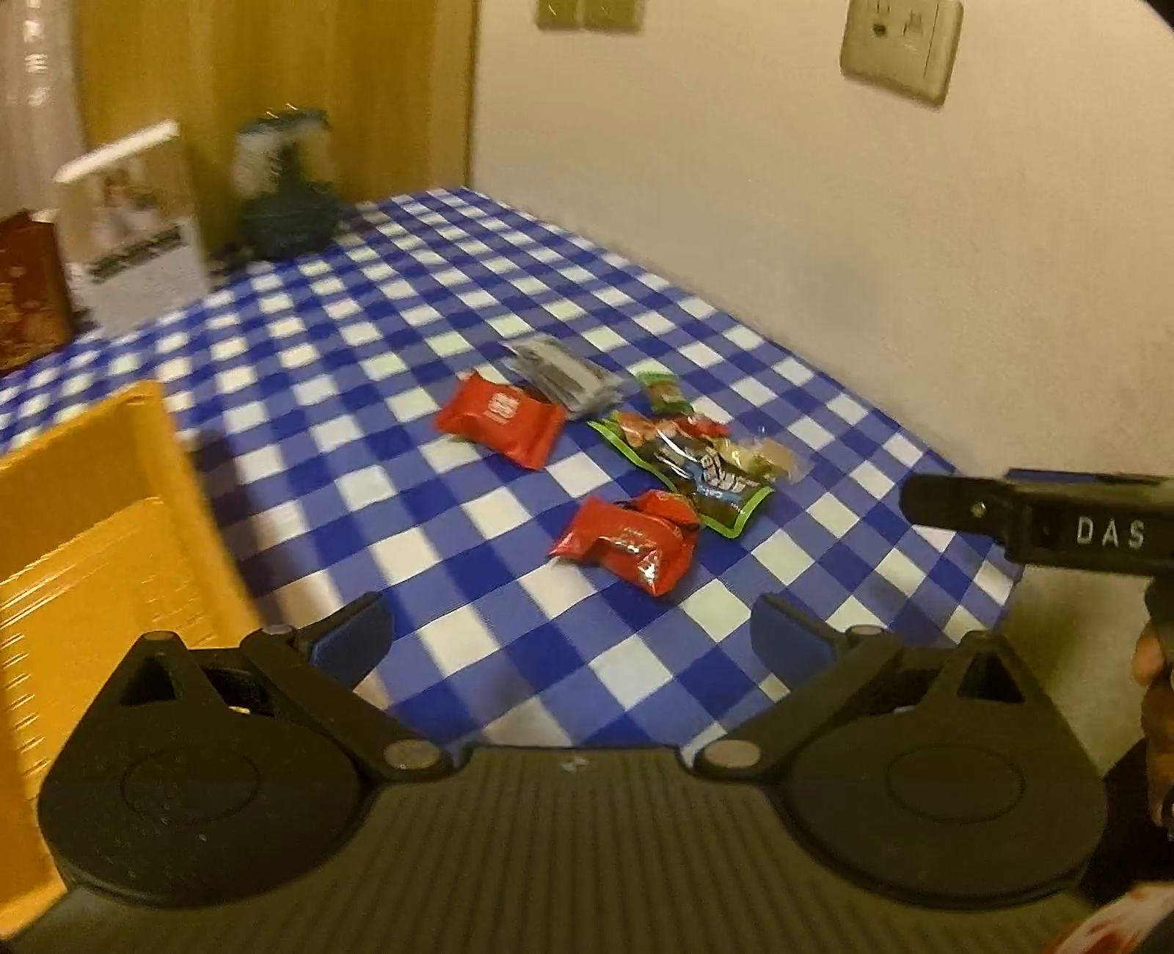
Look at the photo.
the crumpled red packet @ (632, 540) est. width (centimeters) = 6
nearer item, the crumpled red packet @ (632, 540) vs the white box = crumpled red packet
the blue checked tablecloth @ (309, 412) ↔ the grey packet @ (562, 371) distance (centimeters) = 17
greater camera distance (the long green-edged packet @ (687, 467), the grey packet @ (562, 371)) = grey packet
